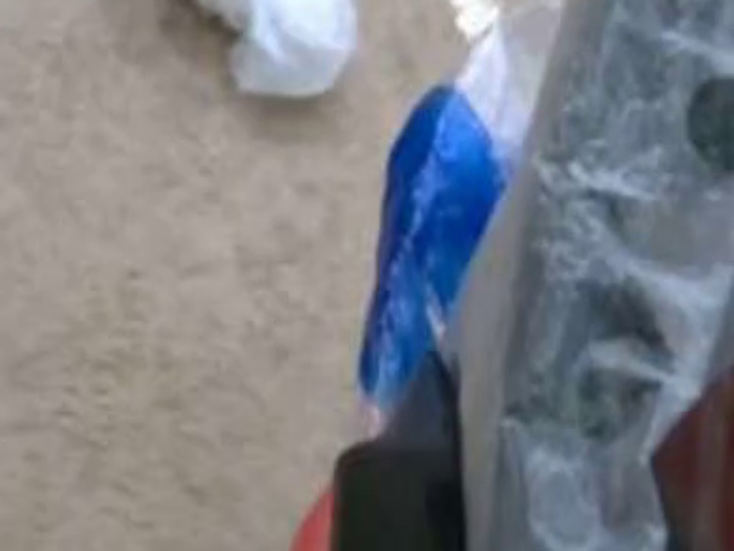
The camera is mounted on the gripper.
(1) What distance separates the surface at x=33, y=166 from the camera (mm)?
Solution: 492 mm
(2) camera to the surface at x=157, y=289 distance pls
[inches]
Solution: 19.1 in
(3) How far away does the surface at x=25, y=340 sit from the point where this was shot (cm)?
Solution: 44.6 cm
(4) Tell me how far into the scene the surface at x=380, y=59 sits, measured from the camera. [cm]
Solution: 62.8 cm
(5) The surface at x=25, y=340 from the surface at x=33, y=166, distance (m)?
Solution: 0.081 m
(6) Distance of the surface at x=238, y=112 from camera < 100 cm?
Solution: yes
